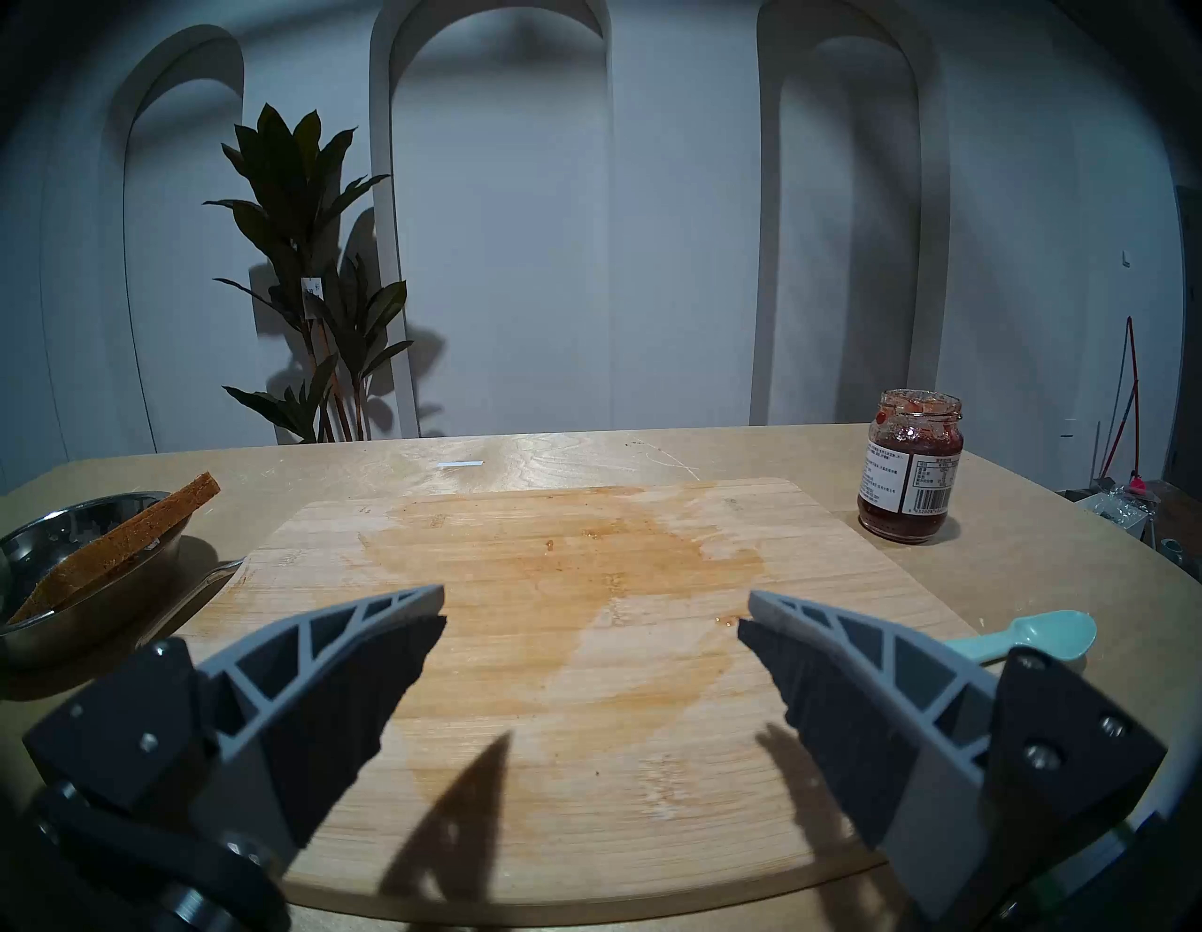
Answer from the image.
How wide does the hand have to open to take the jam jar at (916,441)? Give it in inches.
Approximately 2.1 in.

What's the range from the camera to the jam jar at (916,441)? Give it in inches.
About 9.9 in.

